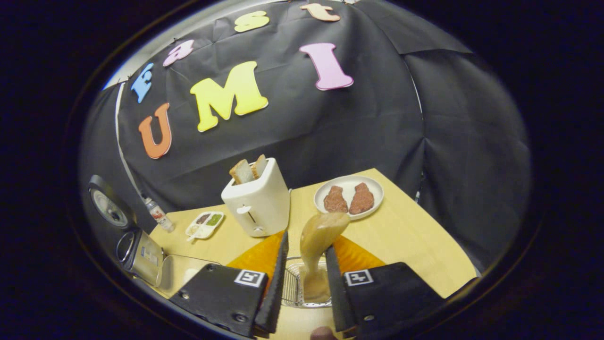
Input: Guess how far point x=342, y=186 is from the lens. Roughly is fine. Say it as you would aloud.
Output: Four hundred eighty-seven millimetres
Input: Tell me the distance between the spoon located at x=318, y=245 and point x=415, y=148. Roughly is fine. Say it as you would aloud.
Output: Eight hundred twenty-four millimetres
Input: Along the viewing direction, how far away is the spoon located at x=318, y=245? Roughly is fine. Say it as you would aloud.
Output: One hundred ten millimetres
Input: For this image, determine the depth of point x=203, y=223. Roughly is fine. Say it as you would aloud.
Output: Four hundred sixty-two millimetres
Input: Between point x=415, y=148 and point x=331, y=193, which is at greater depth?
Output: Point x=415, y=148
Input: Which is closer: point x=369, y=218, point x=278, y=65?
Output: Point x=369, y=218
